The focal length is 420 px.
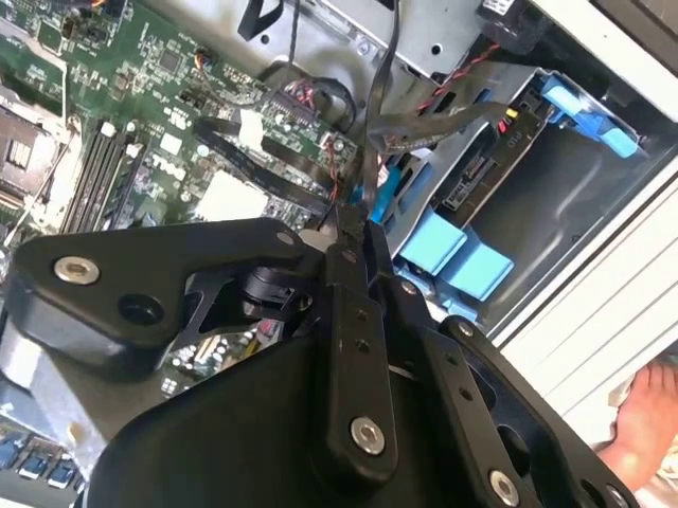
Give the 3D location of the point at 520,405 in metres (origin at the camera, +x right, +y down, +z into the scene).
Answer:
(0.041, 0.034, 0.093)

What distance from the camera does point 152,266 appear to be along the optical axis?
0.08 meters

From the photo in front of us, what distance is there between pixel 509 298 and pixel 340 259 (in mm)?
137

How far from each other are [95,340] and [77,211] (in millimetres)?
308

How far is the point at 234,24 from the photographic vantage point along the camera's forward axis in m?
0.29

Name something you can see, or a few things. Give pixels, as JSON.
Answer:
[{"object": "thin dark disk wire", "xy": [373, 127]}]

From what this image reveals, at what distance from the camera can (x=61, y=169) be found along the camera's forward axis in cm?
31.7

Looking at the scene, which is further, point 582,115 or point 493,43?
point 493,43

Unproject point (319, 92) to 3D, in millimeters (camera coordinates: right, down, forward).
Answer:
(-13, -113, 293)

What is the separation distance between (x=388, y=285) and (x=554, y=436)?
0.185ft

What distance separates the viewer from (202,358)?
391 mm

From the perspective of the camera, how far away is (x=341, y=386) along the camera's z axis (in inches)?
2.77

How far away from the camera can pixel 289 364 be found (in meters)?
0.08

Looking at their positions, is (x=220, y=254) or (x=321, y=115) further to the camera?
(x=321, y=115)

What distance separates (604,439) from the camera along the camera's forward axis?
0.62 m

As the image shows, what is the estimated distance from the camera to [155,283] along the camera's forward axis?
77mm

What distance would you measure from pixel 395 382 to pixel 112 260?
61 mm

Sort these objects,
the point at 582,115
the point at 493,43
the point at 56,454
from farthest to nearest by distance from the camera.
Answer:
1. the point at 56,454
2. the point at 493,43
3. the point at 582,115
